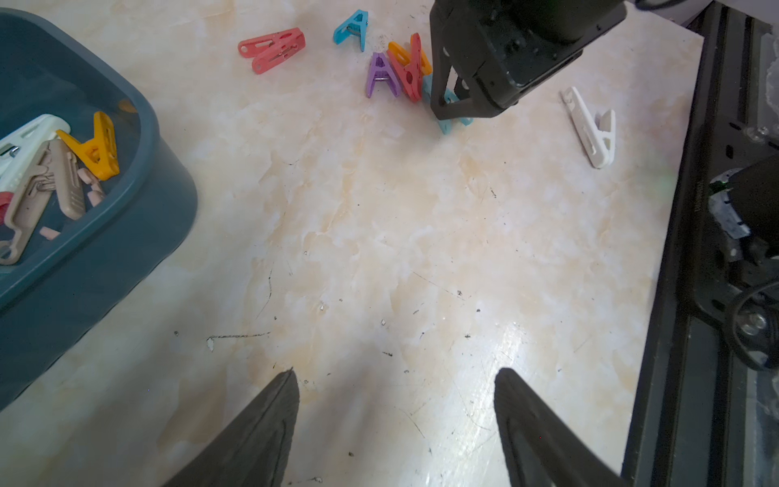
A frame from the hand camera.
Which way should you move, and how far in each direction, so you point directly at the blue clothespin located at [355, 26] (centimetres)?
Answer:
left 3.4 and up 13.8
Relative to the claw's center line in the wrist camera, how far up or down is the white clothespin located at [599, 137] (centimetres)?
Answer:
up 5.2
What is the distance that the fingertips are from the red clothespin located at [272, 48] (centimetres)? Leave out the unit.
Answer:
26.6
How far left or right of the fingertips is the dark teal storage box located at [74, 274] (centimetres)?
Answer:
left 14.1
